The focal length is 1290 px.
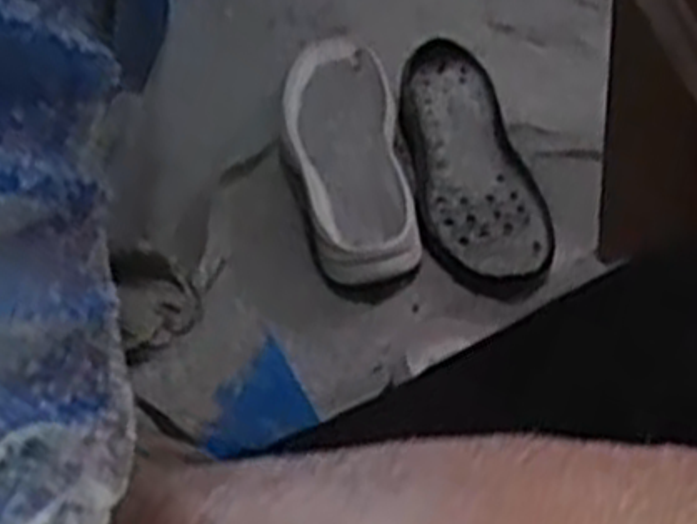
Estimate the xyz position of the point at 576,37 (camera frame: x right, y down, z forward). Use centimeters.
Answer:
(23.4, -22.9, 132.1)

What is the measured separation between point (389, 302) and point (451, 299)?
54 millimetres

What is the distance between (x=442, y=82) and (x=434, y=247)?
0.19m

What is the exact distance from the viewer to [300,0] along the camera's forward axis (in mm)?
1328

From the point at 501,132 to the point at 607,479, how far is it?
967mm

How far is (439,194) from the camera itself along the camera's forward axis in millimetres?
1161

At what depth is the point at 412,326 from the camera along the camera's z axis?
1088 millimetres

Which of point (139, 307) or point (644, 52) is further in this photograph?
point (139, 307)

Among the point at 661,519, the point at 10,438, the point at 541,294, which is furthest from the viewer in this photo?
the point at 541,294

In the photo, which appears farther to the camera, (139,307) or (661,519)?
(139,307)

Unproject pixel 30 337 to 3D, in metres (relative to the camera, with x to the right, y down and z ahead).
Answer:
(-0.031, 0.008, 0.129)

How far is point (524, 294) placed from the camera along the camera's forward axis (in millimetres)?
1093

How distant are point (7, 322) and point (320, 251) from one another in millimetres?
982

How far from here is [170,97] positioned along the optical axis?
1.41 metres

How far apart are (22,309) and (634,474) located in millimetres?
159

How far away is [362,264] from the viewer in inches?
43.36

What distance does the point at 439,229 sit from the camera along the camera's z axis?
1.14 meters

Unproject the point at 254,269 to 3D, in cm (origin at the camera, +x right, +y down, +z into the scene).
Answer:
(-8.2, 0.7, 114.2)

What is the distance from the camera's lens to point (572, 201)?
1184 mm

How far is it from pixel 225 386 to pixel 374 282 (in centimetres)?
16.6

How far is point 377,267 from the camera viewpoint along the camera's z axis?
3.608 feet

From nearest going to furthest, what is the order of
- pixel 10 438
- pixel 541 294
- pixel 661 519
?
pixel 10 438 < pixel 661 519 < pixel 541 294
